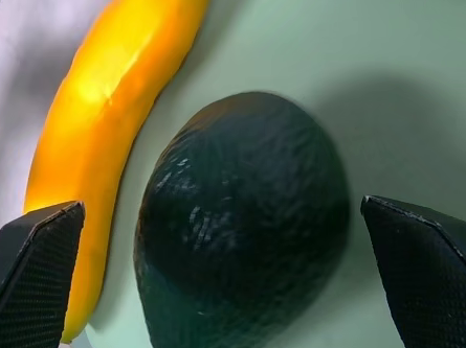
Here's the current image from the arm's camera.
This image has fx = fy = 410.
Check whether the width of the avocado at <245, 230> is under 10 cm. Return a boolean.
true

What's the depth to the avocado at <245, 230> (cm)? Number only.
9.3

